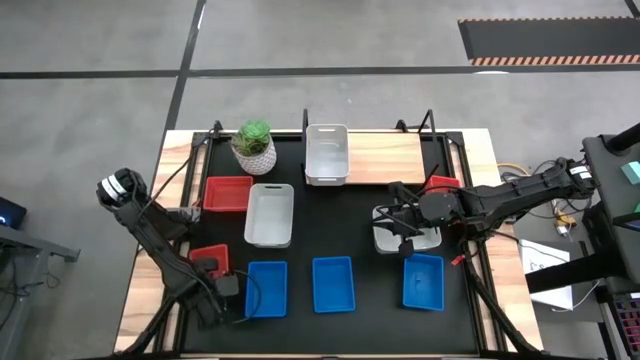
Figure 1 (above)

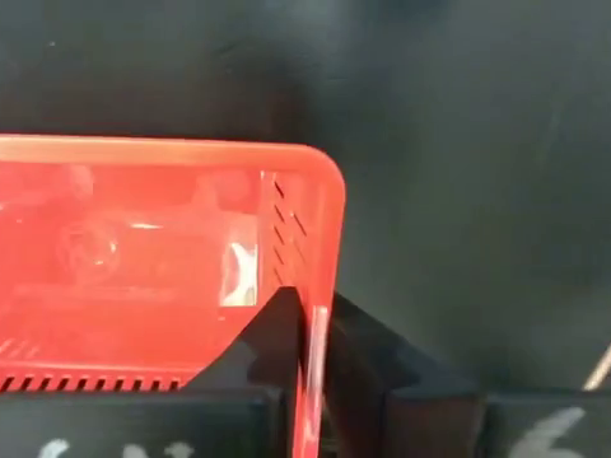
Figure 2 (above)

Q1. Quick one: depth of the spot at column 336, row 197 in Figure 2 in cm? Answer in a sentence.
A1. The camera is 7.1cm from the spot at column 336, row 197 in Figure 2.

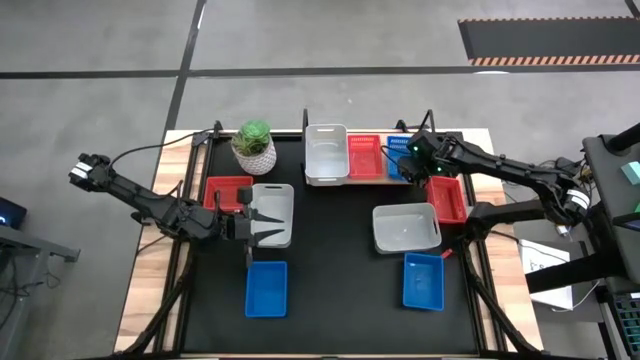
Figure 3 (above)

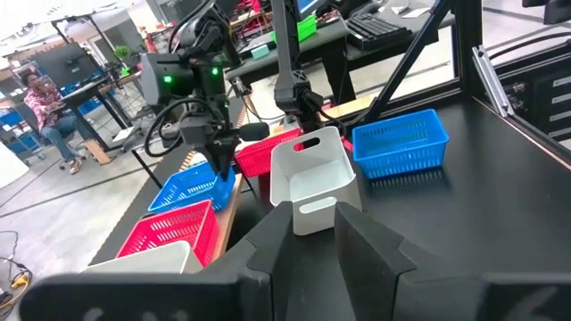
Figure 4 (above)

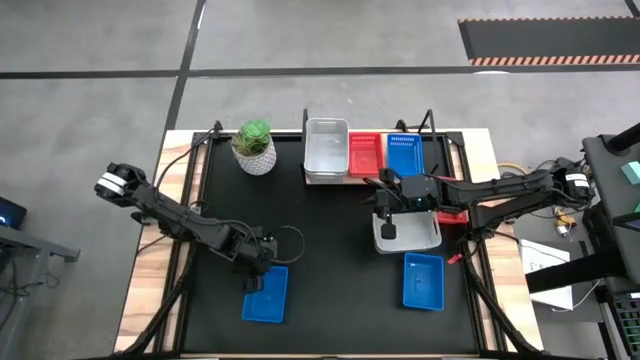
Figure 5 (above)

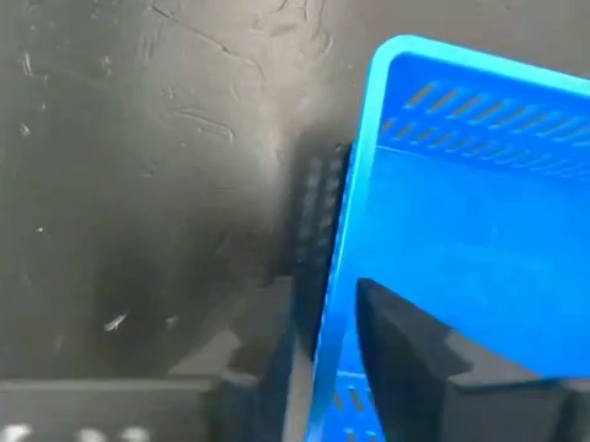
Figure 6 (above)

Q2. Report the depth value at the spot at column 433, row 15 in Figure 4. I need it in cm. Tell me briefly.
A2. Around 55.3cm.

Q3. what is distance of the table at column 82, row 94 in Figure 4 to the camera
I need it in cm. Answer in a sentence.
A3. The camera is 356.7cm from the table at column 82, row 94 in Figure 4.

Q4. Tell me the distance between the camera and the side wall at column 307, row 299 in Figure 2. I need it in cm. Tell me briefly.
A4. Around 8.4cm.

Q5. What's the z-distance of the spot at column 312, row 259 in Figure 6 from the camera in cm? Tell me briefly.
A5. Looks like 14.9cm.

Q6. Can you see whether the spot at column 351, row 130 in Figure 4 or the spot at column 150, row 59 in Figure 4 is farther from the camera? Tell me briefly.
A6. That's the spot at column 351, row 130 in Figure 4.

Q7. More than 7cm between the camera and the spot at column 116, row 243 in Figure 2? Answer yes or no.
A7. yes

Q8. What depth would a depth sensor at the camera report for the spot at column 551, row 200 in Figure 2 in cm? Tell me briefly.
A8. 16.3cm or so.

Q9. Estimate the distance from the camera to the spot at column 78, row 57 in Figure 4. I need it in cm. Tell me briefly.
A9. Around 357.8cm.

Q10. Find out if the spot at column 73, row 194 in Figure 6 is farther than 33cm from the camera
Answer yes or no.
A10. no

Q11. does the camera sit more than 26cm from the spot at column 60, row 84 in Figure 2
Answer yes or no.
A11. no

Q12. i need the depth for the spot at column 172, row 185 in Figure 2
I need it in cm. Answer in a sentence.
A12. The spot at column 172, row 185 in Figure 2 sits about 13.7cm away.

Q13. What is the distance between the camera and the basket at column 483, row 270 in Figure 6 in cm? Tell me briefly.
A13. Depth: 15.8cm.

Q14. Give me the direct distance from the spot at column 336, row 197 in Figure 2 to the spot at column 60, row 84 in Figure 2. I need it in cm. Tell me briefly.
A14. It comes to 10.5cm.

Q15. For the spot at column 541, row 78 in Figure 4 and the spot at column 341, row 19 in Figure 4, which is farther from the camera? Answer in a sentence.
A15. The more distant is the spot at column 341, row 19 in Figure 4.

